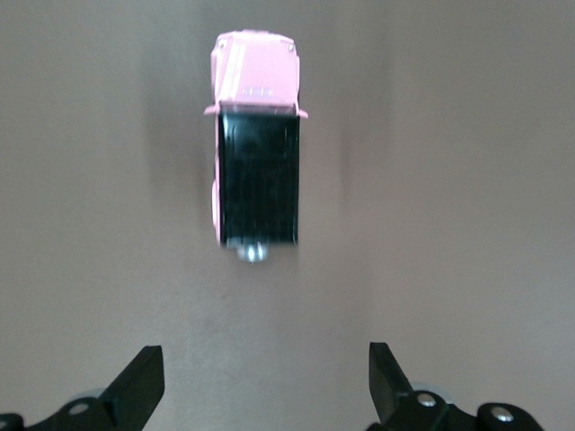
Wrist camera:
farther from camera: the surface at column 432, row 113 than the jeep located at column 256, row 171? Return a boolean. true
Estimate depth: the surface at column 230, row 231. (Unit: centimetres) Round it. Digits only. 18
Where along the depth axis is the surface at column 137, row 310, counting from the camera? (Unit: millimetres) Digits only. 232
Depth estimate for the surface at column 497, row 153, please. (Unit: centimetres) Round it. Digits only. 26
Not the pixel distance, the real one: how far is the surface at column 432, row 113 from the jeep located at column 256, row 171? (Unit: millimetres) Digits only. 143
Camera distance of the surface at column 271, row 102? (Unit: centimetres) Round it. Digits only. 18
